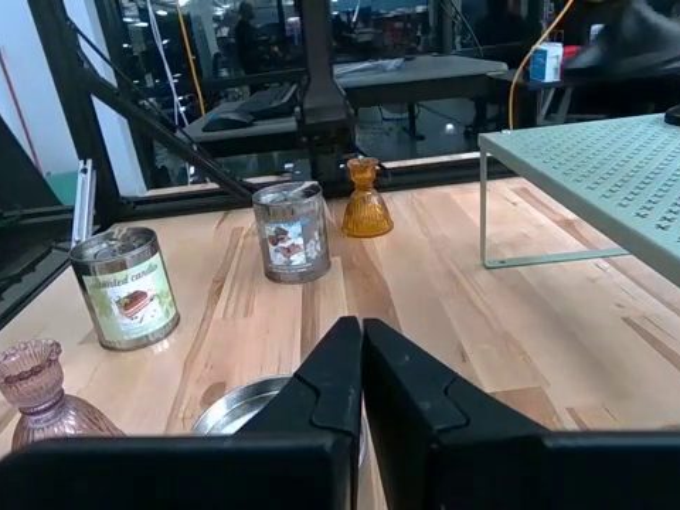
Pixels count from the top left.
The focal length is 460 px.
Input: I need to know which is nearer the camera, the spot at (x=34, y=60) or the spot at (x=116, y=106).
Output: spot at (x=116, y=106)
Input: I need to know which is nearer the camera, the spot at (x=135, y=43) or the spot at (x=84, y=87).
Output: spot at (x=84, y=87)
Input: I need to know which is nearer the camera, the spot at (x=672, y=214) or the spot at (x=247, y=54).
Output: spot at (x=672, y=214)
